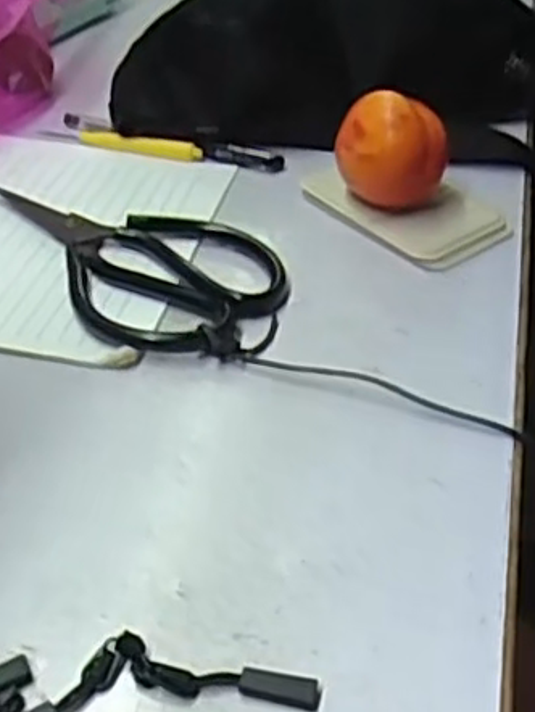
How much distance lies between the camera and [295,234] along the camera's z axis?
49.4 centimetres

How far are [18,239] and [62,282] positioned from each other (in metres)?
0.054

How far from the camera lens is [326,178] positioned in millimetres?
525

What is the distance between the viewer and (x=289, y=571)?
1.065ft

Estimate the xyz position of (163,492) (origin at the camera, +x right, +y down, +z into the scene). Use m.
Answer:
(-0.040, 0.052, 0.354)

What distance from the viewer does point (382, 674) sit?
0.971ft

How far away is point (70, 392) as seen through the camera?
0.398 m

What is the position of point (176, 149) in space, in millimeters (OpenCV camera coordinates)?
(-53, -122, 543)

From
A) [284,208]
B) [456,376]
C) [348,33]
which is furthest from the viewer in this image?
[348,33]

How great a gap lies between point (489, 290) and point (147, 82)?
0.783 feet

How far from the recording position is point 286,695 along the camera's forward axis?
0.286 metres

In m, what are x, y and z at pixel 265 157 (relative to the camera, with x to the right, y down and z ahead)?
(-0.001, -0.116, 0.541)

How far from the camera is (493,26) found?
57.7 cm

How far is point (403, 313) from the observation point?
0.436 m

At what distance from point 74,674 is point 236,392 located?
0.141 meters

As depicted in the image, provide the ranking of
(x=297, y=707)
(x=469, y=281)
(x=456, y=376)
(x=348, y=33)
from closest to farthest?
(x=297, y=707), (x=456, y=376), (x=469, y=281), (x=348, y=33)

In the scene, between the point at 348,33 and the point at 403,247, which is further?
the point at 348,33

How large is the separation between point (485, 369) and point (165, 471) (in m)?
0.148

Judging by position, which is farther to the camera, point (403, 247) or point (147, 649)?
point (403, 247)

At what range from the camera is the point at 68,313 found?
1.406 feet

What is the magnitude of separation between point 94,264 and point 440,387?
0.178 metres

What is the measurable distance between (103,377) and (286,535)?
116 mm

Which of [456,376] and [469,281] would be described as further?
[469,281]
